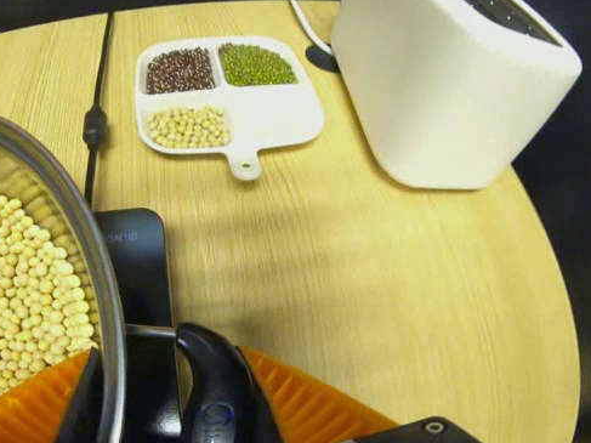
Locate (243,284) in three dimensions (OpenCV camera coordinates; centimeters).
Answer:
(-3.1, 4.5, 24.0)

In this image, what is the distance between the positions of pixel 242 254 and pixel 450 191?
0.617ft

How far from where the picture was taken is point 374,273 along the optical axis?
26.3 cm

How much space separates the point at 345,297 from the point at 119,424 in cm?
17.8

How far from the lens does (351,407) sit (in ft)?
0.353

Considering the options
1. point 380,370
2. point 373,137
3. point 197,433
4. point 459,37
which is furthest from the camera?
point 373,137

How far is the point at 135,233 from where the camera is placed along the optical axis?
19.3 centimetres

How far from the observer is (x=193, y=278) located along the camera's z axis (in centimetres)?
23.5

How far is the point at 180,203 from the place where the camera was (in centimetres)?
25.8

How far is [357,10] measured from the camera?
0.948 feet

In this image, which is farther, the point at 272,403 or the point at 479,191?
the point at 479,191

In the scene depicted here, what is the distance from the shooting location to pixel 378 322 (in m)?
0.247

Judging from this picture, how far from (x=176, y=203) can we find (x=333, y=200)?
113 millimetres

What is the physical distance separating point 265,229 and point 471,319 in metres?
0.173

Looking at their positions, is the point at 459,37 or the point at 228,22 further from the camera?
the point at 228,22

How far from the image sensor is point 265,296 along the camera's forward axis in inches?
9.43

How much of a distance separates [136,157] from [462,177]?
0.840 ft

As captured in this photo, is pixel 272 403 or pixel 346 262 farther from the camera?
pixel 346 262

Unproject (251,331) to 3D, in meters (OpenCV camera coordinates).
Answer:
(-0.023, 0.075, 0.226)

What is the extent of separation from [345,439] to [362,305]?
163 millimetres

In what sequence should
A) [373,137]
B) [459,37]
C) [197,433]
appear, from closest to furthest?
[197,433] < [459,37] < [373,137]

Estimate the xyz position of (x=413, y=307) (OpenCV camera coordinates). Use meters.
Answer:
(0.085, 0.066, 0.257)

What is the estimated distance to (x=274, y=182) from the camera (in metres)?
0.283
